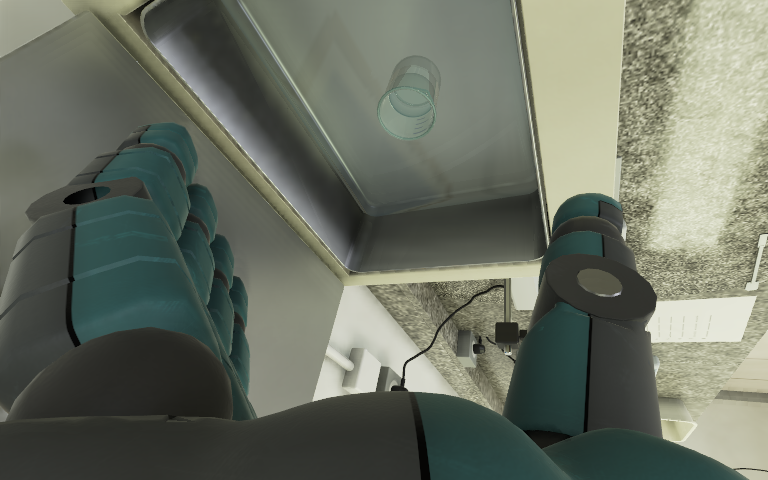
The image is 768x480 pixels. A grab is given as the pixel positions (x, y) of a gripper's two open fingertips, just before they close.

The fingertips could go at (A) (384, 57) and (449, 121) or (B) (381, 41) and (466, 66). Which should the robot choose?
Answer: A

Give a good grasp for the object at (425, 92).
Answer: [[373, 85], [449, 108]]

